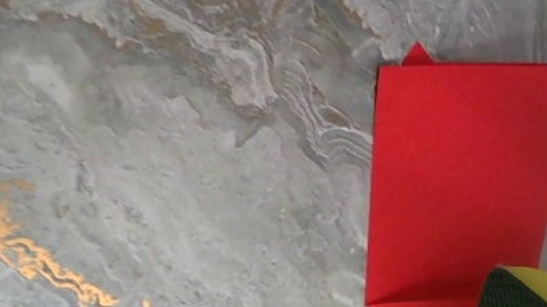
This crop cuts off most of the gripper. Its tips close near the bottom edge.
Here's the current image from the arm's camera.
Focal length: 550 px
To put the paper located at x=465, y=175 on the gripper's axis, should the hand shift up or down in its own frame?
down
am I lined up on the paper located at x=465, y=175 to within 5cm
no
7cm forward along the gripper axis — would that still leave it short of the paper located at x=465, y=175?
yes
